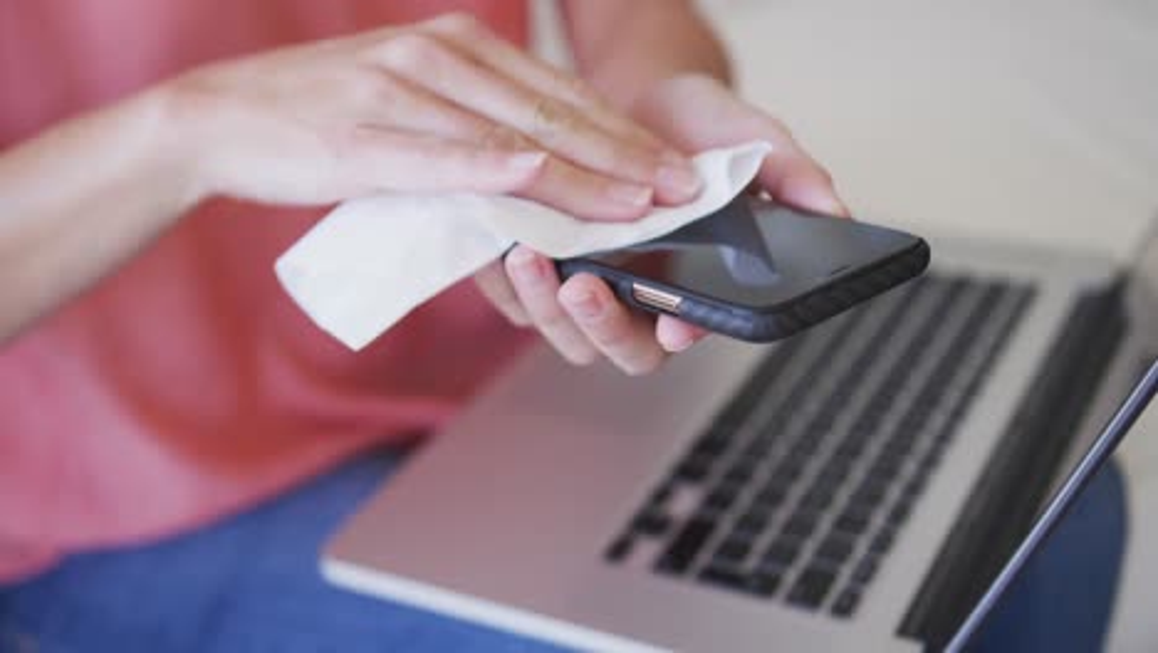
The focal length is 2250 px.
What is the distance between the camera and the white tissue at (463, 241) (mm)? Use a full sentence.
Relative to the camera, the white tissue at (463, 241) sits at a depth of 697 mm.
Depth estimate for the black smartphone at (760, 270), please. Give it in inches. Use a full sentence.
The black smartphone at (760, 270) lies at roughly 26.4 in from the camera.
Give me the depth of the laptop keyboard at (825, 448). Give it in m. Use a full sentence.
The distance from the camera to the laptop keyboard at (825, 448) is 0.809 m.
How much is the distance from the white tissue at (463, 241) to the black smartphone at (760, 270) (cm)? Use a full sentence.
A straight line from the white tissue at (463, 241) to the black smartphone at (760, 270) would be 9.4 cm long.
